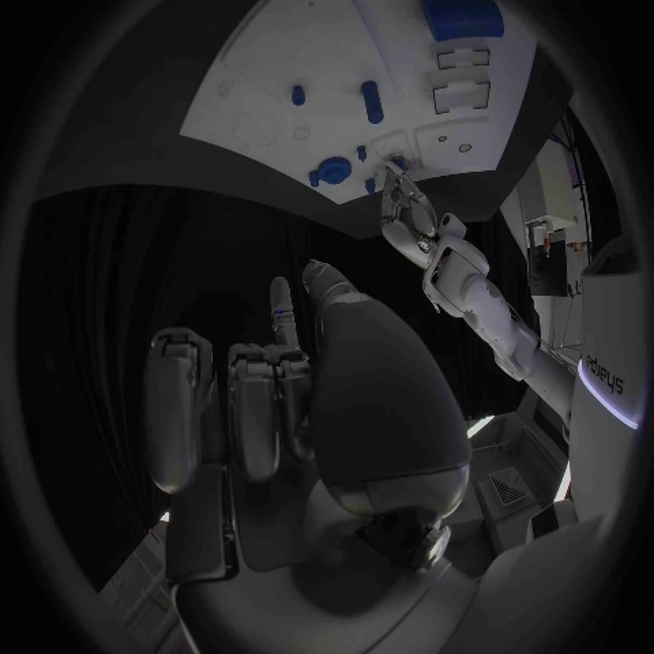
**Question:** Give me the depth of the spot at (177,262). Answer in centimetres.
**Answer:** 61.0 centimeters.

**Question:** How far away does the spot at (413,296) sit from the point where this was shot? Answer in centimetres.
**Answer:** 102.3 centimeters.

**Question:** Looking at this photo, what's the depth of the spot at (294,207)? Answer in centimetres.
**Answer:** 46.0 centimeters.

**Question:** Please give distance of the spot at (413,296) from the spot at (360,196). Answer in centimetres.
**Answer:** 76.5 centimeters.

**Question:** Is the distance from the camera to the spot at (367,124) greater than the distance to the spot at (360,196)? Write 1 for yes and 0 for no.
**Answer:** 0

